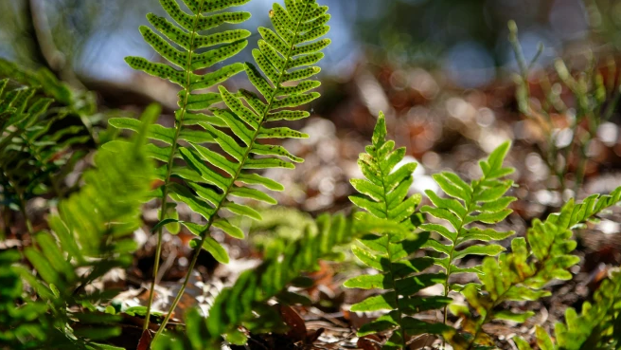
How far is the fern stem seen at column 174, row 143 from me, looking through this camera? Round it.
Depth: 40 centimeters.
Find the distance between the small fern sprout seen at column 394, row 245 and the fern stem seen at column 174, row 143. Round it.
roughly 13 centimeters
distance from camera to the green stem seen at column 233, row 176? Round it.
It's 40 centimeters away.
